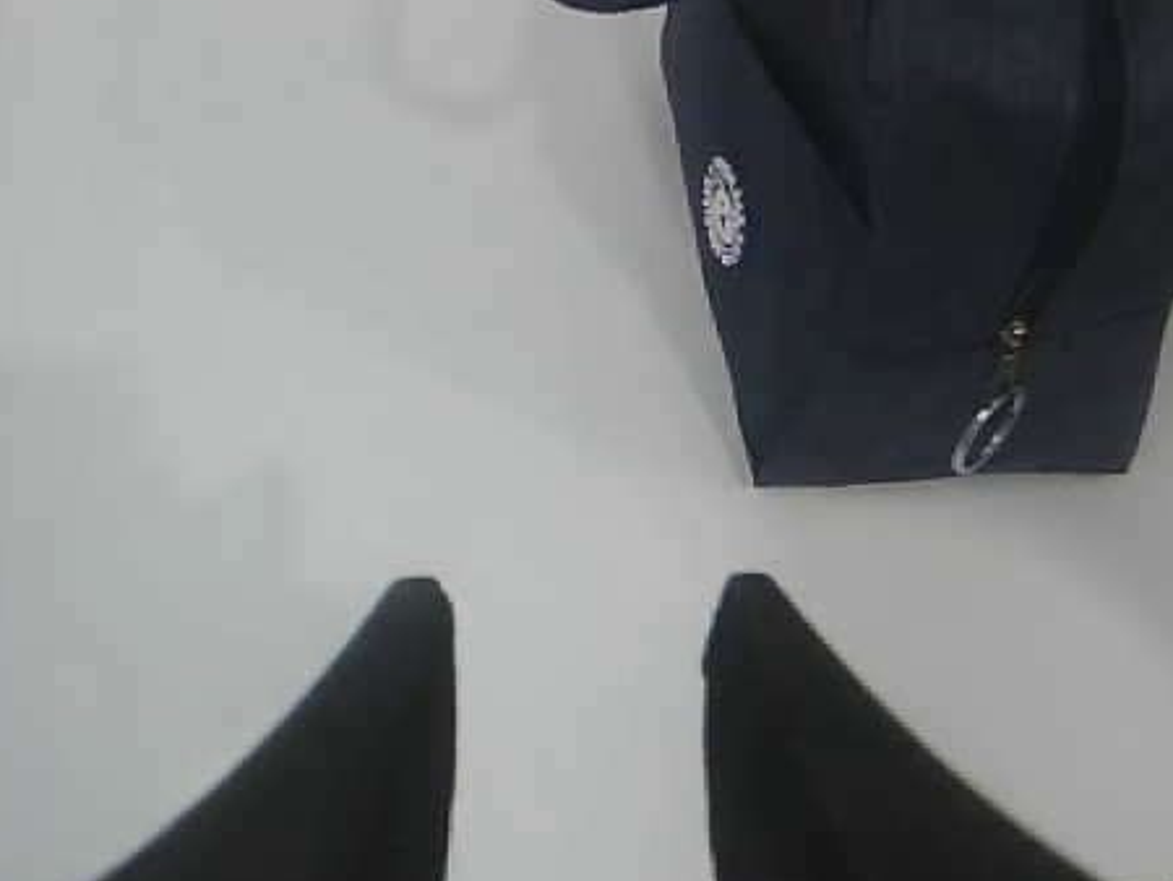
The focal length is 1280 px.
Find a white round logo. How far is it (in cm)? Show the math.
Pixel: (725, 209)
Edges: (723, 160), (723, 264)
Span in pixels = 264 - 160 = 104 px
Real span ≈ 3.3 cm
Depth = focal length · real span / span in pixels = 1280 · 3.3 / 104 = 40.6 cm
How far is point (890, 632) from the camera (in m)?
0.384
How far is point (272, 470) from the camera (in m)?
0.426
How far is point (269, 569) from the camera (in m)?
0.405
